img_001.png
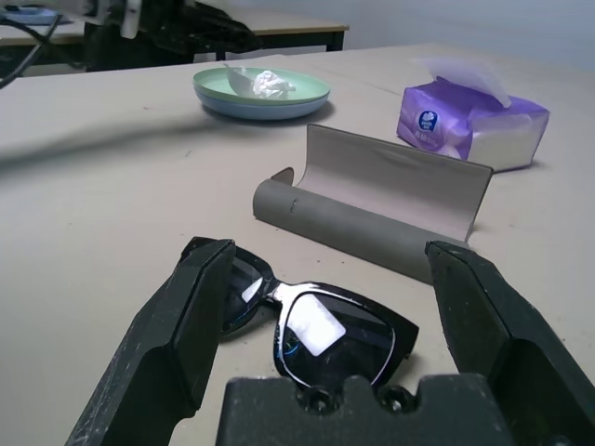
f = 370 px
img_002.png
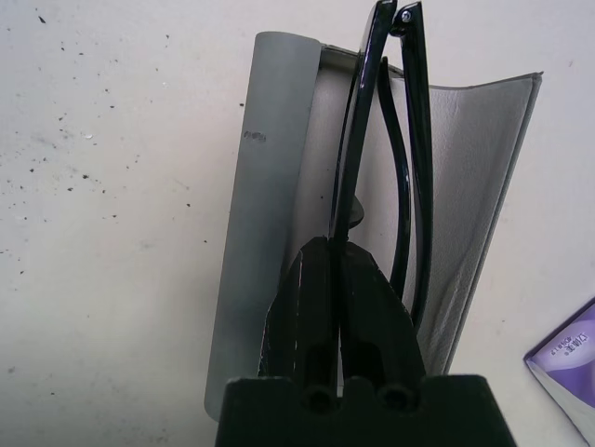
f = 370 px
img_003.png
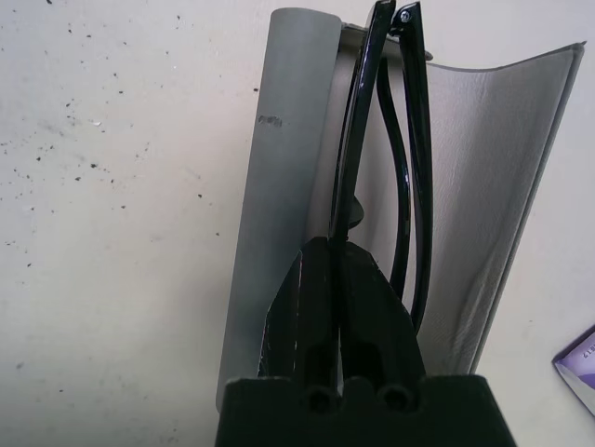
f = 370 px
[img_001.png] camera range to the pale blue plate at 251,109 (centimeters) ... 43.8
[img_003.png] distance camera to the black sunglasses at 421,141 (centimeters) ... 12.5
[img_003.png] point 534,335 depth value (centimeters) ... 18.5
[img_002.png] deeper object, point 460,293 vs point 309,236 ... point 309,236
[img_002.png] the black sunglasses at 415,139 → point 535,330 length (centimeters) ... 14.7
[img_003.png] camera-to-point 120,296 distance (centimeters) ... 14.7
